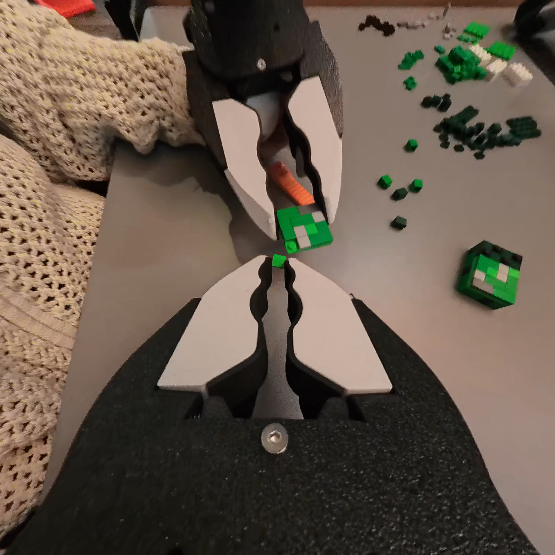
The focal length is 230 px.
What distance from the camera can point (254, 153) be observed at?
150 millimetres

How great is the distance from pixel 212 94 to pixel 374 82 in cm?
27.7

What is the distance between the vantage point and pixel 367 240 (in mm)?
216

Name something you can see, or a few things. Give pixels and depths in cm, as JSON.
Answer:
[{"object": "tile", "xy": [278, 260], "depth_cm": 14.4}, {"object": "knit sleeve", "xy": [75, 120], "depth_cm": 21.7}, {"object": "panel", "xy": [305, 229], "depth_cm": 15.8}]

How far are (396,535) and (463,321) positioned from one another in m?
0.202

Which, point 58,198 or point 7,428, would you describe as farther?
point 58,198

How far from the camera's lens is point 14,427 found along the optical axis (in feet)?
0.438

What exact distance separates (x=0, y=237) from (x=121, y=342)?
0.315 feet

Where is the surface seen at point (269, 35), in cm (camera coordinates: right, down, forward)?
(-0.5, -14.7, 14.2)

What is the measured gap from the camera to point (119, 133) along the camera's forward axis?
0.768ft

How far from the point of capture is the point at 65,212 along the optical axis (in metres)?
0.211

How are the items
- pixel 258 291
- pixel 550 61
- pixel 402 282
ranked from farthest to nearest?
pixel 550 61
pixel 402 282
pixel 258 291

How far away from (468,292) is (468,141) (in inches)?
7.66

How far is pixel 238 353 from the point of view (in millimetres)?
72

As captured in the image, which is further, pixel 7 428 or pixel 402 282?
pixel 402 282

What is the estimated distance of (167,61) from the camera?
0.658ft

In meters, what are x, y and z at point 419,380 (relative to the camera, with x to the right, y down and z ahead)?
(0.040, 0.029, 0.065)

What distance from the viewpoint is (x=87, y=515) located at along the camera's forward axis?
0.039 m
